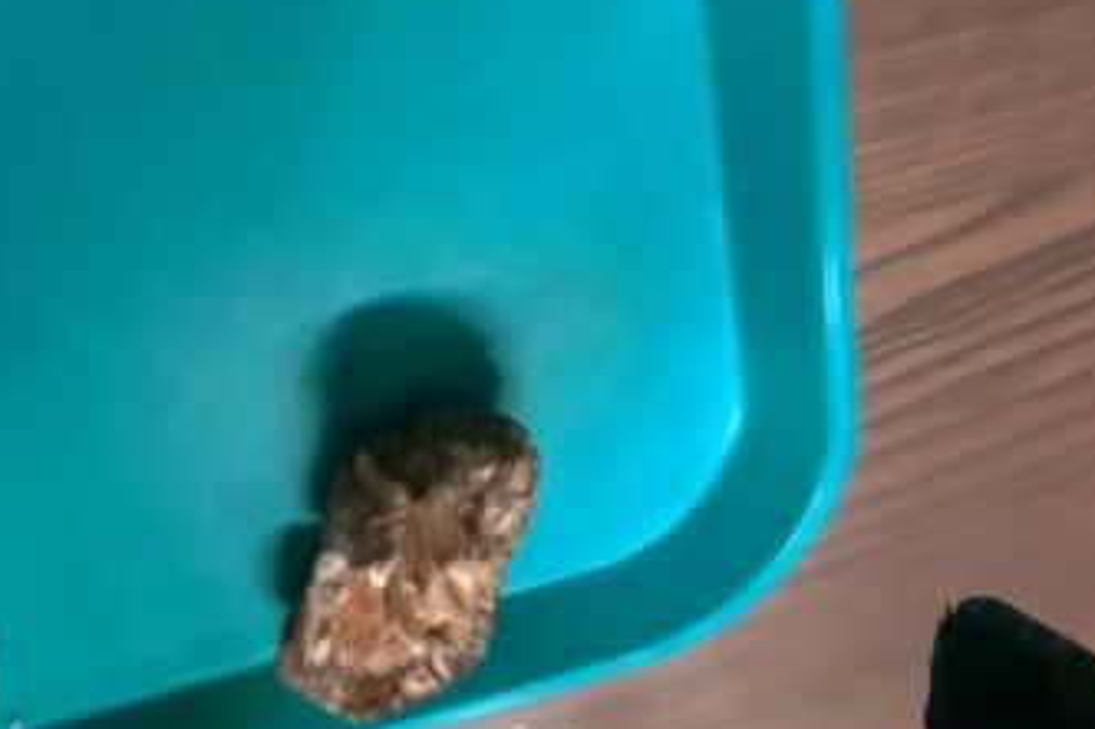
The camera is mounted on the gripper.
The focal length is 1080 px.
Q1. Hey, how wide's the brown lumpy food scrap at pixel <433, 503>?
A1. 3.1 centimetres

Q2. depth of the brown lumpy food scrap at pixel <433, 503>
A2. 16.4 centimetres

